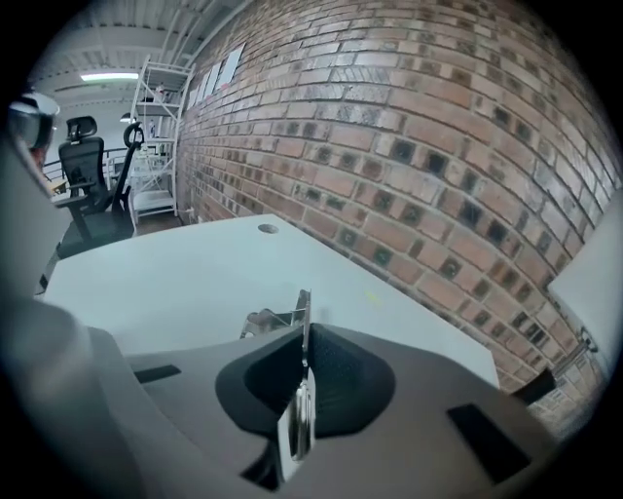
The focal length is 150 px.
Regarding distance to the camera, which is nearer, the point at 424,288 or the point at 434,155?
the point at 434,155

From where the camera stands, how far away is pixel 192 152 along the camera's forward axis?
0.912 m

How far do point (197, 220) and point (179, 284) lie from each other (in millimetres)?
1218

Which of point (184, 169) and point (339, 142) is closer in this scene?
point (339, 142)

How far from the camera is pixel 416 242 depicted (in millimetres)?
279

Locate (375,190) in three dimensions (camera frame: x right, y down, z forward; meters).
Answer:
(0.145, -0.128, 0.304)

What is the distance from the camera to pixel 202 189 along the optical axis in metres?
0.858

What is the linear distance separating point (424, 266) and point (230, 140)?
0.898 meters

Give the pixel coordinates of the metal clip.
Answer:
[269,319]

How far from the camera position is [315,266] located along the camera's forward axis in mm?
307

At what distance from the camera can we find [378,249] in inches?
13.06

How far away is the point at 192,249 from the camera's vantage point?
0.766 feet

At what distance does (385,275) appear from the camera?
0.334m

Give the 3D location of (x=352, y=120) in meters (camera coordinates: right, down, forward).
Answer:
(0.100, -0.305, 0.280)

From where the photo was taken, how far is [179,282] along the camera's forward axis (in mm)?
173

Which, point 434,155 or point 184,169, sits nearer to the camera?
point 434,155

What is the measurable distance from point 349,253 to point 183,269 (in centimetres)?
36.1

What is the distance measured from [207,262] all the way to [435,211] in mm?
448
